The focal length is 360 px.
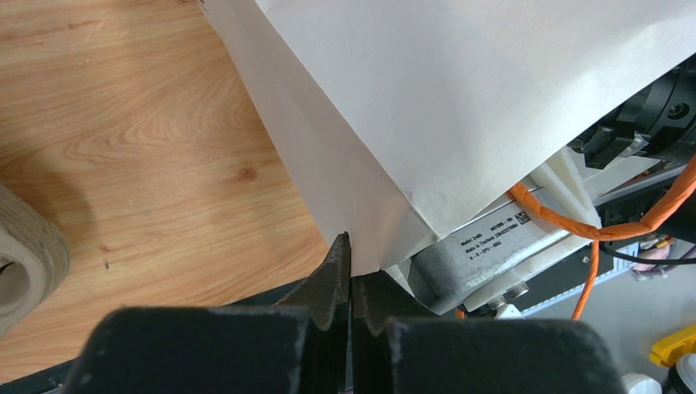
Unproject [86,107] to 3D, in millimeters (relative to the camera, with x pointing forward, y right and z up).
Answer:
(263, -201, 69)

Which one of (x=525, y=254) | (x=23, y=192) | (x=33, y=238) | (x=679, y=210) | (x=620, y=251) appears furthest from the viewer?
(x=620, y=251)

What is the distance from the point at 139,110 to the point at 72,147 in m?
0.056

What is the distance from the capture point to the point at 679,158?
14.0 centimetres

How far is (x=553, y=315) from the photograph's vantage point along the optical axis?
0.481 m

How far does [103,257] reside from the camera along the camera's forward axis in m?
0.293

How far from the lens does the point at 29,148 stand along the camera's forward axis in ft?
0.850

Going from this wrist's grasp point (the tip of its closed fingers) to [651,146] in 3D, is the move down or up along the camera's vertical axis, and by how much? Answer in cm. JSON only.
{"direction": "up", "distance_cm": 3.9}

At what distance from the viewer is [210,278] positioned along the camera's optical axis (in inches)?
12.82

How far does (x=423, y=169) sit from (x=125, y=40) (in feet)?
0.904

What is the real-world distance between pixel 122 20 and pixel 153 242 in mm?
173

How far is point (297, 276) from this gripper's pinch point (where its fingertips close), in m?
0.217

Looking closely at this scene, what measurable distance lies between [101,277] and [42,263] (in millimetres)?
87

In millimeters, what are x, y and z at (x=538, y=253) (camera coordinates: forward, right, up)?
(102, 53, -15)

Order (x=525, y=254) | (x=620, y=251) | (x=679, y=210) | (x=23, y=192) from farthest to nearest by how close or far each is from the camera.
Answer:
(x=620, y=251)
(x=679, y=210)
(x=23, y=192)
(x=525, y=254)

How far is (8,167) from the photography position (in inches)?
10.17

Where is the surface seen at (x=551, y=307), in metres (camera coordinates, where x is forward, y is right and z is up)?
(0.474, 0.265, -0.144)

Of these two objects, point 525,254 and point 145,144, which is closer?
point 525,254

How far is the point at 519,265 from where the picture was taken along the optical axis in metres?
0.100

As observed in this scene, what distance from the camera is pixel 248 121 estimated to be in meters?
0.300

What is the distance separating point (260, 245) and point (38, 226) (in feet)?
0.521

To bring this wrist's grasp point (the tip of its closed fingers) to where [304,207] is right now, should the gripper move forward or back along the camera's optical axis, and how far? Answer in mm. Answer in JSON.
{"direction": "forward", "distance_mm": 185}

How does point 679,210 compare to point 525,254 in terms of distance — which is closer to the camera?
point 525,254

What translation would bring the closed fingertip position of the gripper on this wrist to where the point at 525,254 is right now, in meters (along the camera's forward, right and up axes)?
(-0.050, 0.049, 0.002)

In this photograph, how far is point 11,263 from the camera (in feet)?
0.808
